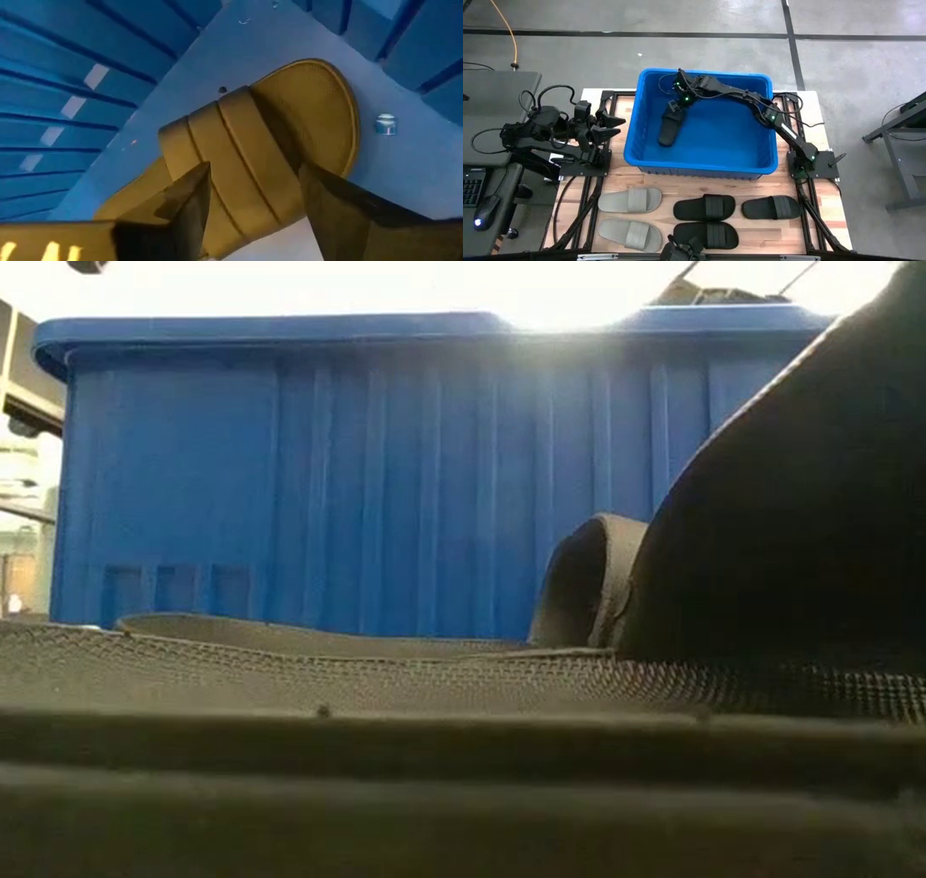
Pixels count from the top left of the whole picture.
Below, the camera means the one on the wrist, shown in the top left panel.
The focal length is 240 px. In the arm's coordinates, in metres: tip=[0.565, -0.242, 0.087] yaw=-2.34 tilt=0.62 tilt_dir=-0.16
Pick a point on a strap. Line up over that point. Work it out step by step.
Strap: pixel (238, 167)
Spot straight below the gripper: (274, 170)
Error right in the image ≈ -0.020 m
Error up in the image ≈ 0.002 m
Image right, in the arm's axes = (cos(yaw), sin(yaw)) = (cos(-2.34), sin(-2.34)) = (-0.696, -0.718)
Image up, in the arm's axes = (-sin(yaw), cos(yaw)) = (0.718, -0.696)
Move = error right × image right + error up × image up = -0.020 × (-0.696, -0.718) + 0.002 × (0.718, -0.696) = (0.015, 0.013) m
New position = tip + move = (0.565, -0.242) + (0.015, 0.013) = (0.580, -0.229) m
Length of the move = √(0.015² + 0.013²) = 0.01985 m
Lined up already (within 0.02 m)? 0.01985 < 0.02, so yes
